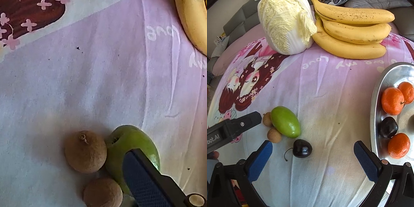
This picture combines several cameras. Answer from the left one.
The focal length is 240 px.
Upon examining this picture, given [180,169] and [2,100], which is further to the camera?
[180,169]

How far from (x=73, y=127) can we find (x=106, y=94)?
0.118ft

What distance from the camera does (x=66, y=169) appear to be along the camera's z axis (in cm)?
14.4

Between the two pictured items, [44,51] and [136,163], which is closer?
[136,163]

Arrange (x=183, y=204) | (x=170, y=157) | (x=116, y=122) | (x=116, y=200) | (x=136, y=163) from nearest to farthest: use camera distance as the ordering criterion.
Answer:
(x=183, y=204) → (x=136, y=163) → (x=116, y=200) → (x=116, y=122) → (x=170, y=157)

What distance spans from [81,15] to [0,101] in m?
0.091

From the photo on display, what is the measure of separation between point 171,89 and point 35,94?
125 millimetres

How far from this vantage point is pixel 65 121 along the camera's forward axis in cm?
14.9

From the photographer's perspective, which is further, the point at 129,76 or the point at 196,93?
the point at 196,93

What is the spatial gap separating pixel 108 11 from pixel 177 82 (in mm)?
92

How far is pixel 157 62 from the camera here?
0.671ft

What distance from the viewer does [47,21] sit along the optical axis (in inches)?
6.07

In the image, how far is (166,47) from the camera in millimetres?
216

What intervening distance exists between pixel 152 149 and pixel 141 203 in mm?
55

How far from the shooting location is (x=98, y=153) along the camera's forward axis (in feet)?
0.452

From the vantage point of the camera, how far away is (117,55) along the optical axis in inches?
7.21

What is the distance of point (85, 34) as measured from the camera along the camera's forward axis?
6.68 inches

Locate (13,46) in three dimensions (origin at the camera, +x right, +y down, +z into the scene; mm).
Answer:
(-56, -37, 138)

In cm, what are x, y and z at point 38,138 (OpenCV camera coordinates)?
(-3.8, 2.2, 13.7)

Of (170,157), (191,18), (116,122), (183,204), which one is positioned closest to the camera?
(183,204)

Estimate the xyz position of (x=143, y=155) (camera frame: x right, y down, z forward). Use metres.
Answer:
(0.021, 0.025, 0.114)

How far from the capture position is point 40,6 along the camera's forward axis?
0.508ft

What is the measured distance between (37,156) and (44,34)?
0.080 metres
